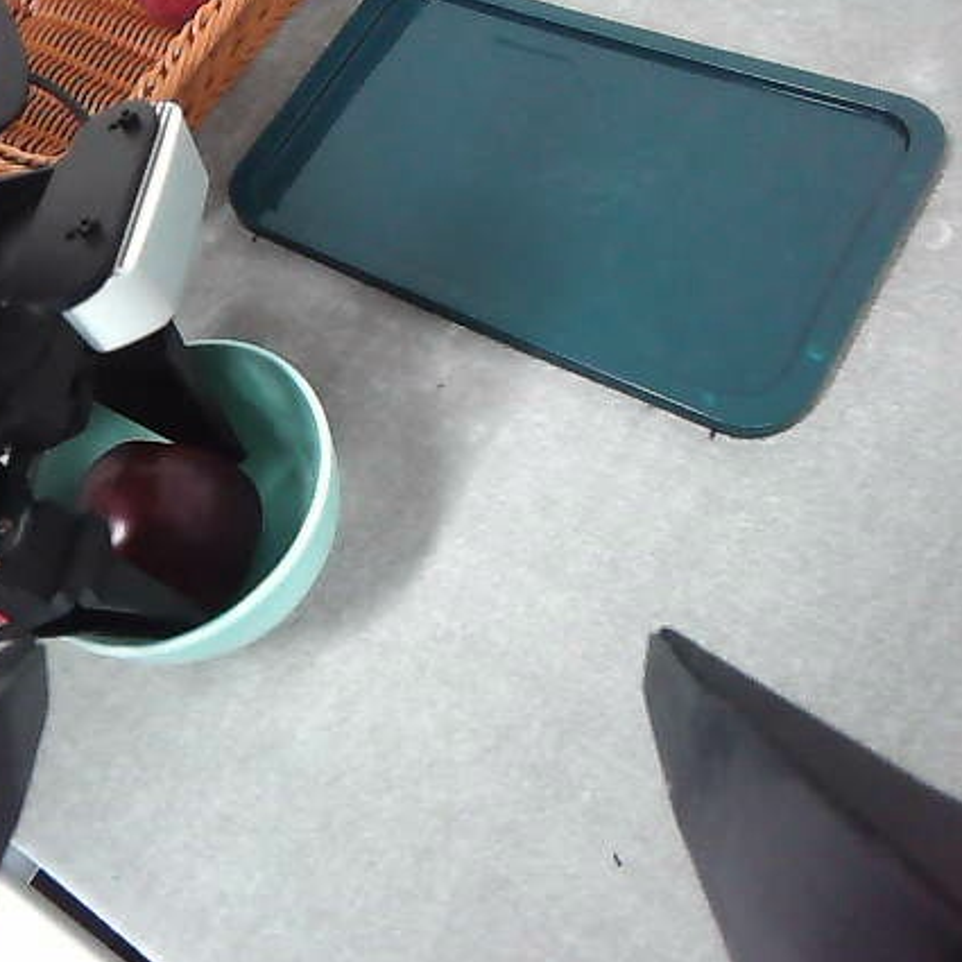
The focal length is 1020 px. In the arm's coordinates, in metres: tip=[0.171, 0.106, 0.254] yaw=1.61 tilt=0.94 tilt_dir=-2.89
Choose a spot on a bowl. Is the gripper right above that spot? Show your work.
Bowl: pixel (299, 449)
Going straight down, the gripper lands at: (545, 890)
Gap right in the picture ≈ -0.071 m
Gap up in the picture ≈ 0.141 m
Picture right, in the arm's axes = (cos(yaw), sin(yaw)) = (cos(1.61), sin(1.61)) = (-0.039, 0.999)
Picture up, in the arm's axes = (-sin(yaw), cos(yaw)) = (-0.999, -0.039)
Move = gap right · picture right + gap up · picture up = -0.071 · (-0.039, 0.999) + 0.141 · (-0.999, -0.039) = (-0.138, -0.076) m
Goal = tip + move = (0.171, 0.106) + (-0.138, -0.076) = (0.033, 0.030) m
Length of the move = √((-0.138)² + (-0.076)²) = 0.158 m
Lined up (within 0.02 m)? 0.158 ≥ 0.02, so no
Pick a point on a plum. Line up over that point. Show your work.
Plum: pixel (173, 517)
Going straight down, the gripper lands at: (545, 890)
Gap right in the picture ≈ -0.100 m
Gap up in the picture ≈ 0.100 m
Picture right, in the arm's axes = (cos(yaw), sin(yaw)) = (cos(1.61), sin(1.61)) = (-0.039, 0.999)
Picture up, in the arm's axes = (-sin(yaw), cos(yaw)) = (-0.999, -0.039)
Move = gap right · picture right + gap up · picture up = -0.100 · (-0.039, 0.999) + 0.100 · (-0.999, -0.039) = (-0.096, -0.104) m
Goal = tip + move = (0.171, 0.106) + (-0.096, -0.104) = (0.075, 0.002) m
Length of the move = √((-0.096)² + (-0.104)²) = 0.142 m
Lined up to begin with (within 0.02 m)? 0.142 ≥ 0.02, so no
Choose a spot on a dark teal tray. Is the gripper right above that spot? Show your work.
Dark teal tray: pixel (600, 186)
Going straight down, the gripper lands at: (545, 890)
Gap right in the picture ≈ 0.049 m
Gap up in the picture ≈ 0.267 m
Picture right, in the arm's axes = (cos(yaw), sin(yaw)) = (cos(1.61), sin(1.61)) = (-0.039, 0.999)
Picture up, in the arm's axes = (-sin(yaw), cos(yaw)) = (-0.999, -0.039)
Move = gap right · picture right + gap up · picture up = 0.049 · (-0.039, 0.999) + 0.267 · (-0.999, -0.039) = (-0.269, 0.039) m
Goal = tip + move = (0.171, 0.106) + (-0.269, 0.039) = (-0.098, 0.145) m
Length of the move = √((-0.269)² + 0.039²) = 0.272 m
Lined up (within 0.02 m)? 0.272 ≥ 0.02, so no
